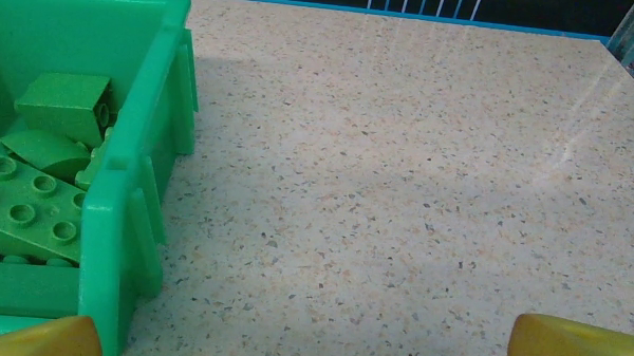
- Determine the left-right offset of the green lego located at (15, 210) from the fingertips. Give it in inches.
- left by 4.3 inches
- Determine the left-right offset of the green container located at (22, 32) from the fingertips. Give it in inches.
- left by 5.7 inches
- Distance the end effector must still advance to draw even with the green lego located at (15, 210), in inches?
- approximately 2.7 inches
- Would the green container remain out ahead of the end effector after it moves 10 inches forward?
- no
- My hand camera: how far up or down to the green container from my aim, in inches?
- up by 1.9 inches
